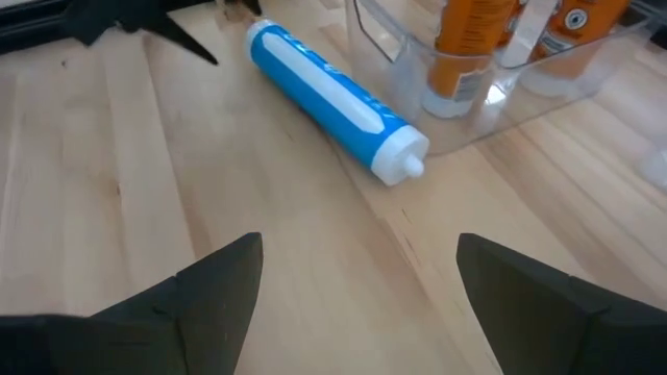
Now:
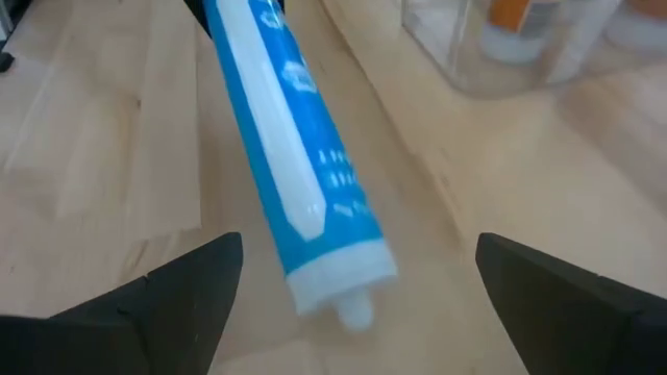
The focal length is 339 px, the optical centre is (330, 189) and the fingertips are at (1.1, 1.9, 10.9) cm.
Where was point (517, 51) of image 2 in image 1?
[455, 112]
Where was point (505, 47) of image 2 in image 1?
[445, 109]
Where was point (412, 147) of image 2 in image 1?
[377, 212]
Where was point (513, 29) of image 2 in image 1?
[449, 96]
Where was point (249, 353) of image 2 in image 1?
out of view
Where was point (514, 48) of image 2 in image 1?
[452, 110]
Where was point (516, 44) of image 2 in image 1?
[453, 106]
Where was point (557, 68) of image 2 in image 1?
[486, 120]
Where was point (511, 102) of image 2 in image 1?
[453, 158]
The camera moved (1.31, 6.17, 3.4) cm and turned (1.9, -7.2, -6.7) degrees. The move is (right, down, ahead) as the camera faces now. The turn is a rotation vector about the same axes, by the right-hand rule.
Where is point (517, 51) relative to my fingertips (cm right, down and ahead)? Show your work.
In image 1: (455, 112)
Lens distortion: small
With the camera's turn undone = (455, 112) rotated by (-1.9, 7.2, 6.7) degrees = (513, 138)
Disparity in y = 138 − 51 = 87 px
Pixels from centre = 138 − 189 = -51 px
Depth = (focal length × move down − pixels from centre × move ahead) / disparity = (339 × 6.17 − (-51) × 3.4) / 87 = (2091.63 − (-173.4)) / 87 = 2265.03 / 87 = 26.0 cm
Right of the camera ≈ 14.5 cm
Down from the camera ≈ -10.7 cm
From the fingertips = (right, down, depth) − fingertips = (14.5, -10.7, 26.0) − (1.1, 1.9, 10.9) = (13.4, -12.6, 15.1) cm
Between the fingers? no
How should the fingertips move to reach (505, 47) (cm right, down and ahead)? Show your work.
In image 1: (445, 109)
Lens distortion: small
With the camera's turn undone = (445, 109) rotated by (-1.9, 7.2, 6.7) degrees = (502, 134)
Disparity in y = 134 − 47 = 87 px
Pixels from centre = 134 − 189 = -55 px
Depth = (focal length × move down − pixels from centre × move ahead) / disparity = (339 × 6.17 − (-55) × 3.4) / 87 = (2091.63 − (-187)) / 87 = 2278.63 / 87 = 26.2 cm
Right of the camera ≈ 13.7 cm
Down from the camera ≈ -11.1 cm
From the fingertips = (right, down, depth) − fingertips = (13.7, -11.1, 26.2) − (1.1, 1.9, 10.9) = (12.6, -13.0, 15.3) cm
Between the fingers? no
